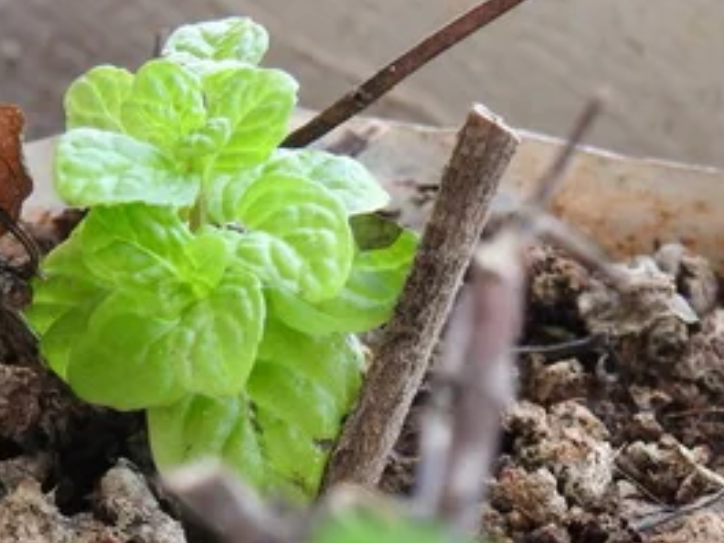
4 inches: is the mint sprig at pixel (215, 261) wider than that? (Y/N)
N

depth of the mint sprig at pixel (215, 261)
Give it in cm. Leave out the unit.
34.7

